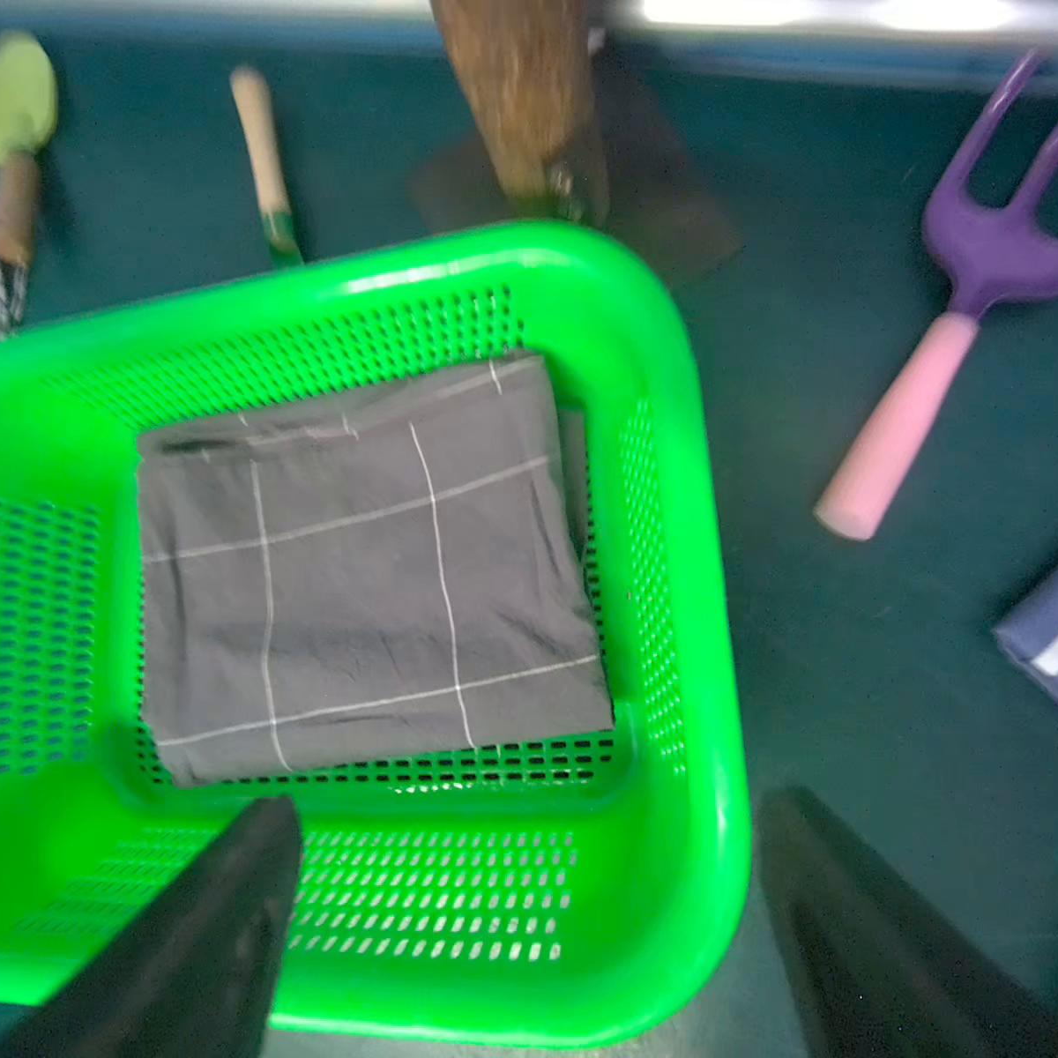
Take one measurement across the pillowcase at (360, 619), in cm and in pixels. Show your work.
Actual size ≈ 17.3 cm
Edges: (320, 397), (385, 758)
Apparent size = sqrt((385 - 320)^2 + (758 - 397)^2) = 367 px
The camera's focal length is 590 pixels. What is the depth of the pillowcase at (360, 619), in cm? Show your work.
Depth = focal length * actual size / apparent size = 590 * 17.3 / 367 = 27.8 cm
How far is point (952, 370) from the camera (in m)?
0.256
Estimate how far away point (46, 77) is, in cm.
41.9
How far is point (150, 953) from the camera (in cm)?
6.7
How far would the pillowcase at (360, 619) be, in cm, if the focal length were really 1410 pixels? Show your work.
Depth = focal length * actual size / apparent size = 1410 * 17.3 / 367 = 66.5 cm
